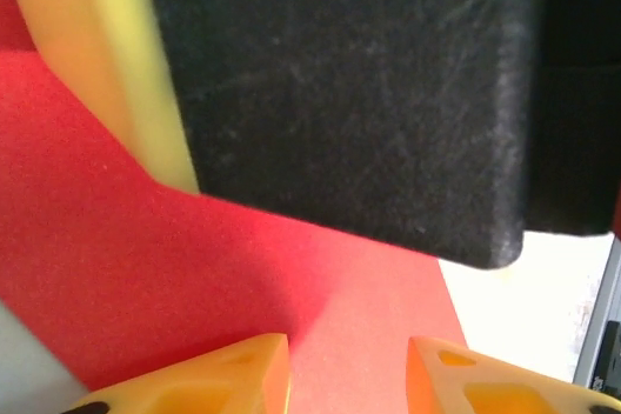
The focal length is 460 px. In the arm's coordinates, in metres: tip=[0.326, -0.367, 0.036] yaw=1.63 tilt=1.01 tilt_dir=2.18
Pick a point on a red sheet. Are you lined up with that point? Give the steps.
Red sheet: at (133, 275)
Where the gripper would land if lowered vertically: (279, 339)
Offset right in the image ≈ -0.034 m
Offset up in the image ≈ 0.019 m
Image right, in the arm's axes = (cos(yaw), sin(yaw)) = (cos(1.63), sin(1.63)) = (-0.059, 0.998)
Image up, in the arm's axes = (-sin(yaw), cos(yaw)) = (-0.998, -0.059)
Move = offset right * image right + offset up * image up = -0.034 * (-0.059, 0.998) + 0.019 * (-0.998, -0.059) = (-0.017, -0.035) m
Target = tip + move = (0.326, -0.367) + (-0.017, -0.035) = (0.309, -0.402) m
Length of the move = sqrt((-0.017)^2 + (-0.035)^2) = 0.039 m
Lined up (within 0.02 m)? 0.039 >= 0.02, so no
